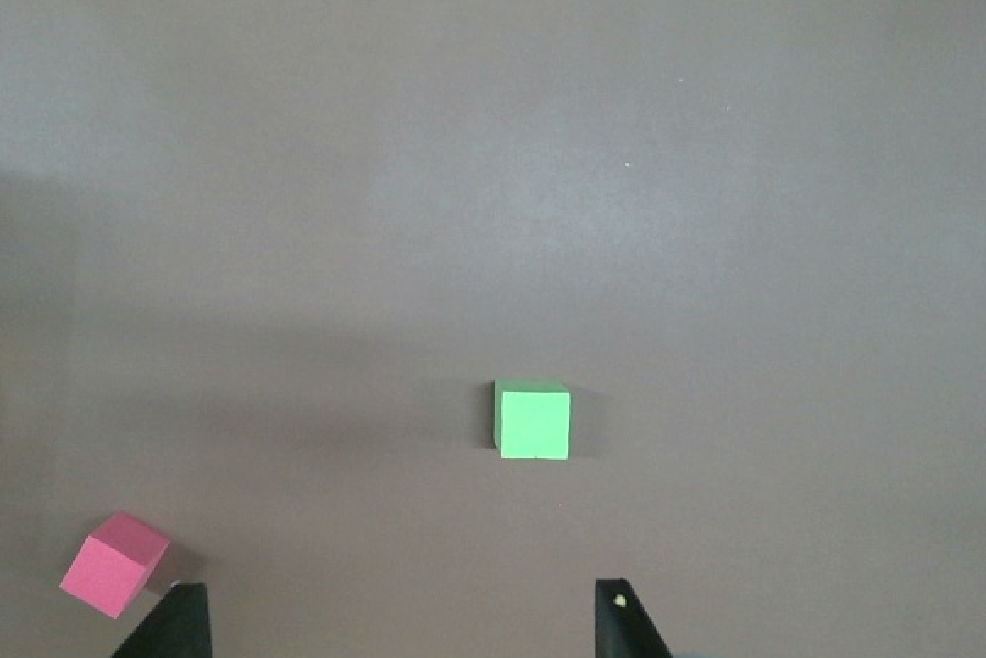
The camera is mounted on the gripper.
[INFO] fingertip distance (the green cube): 414 mm.
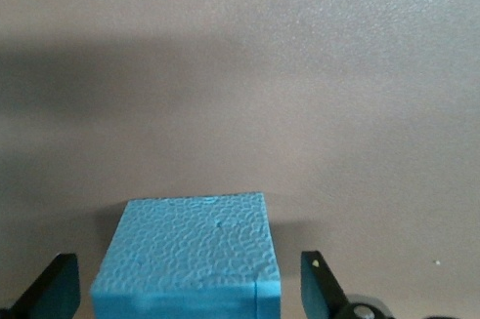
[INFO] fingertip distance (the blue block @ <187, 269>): 46 mm.
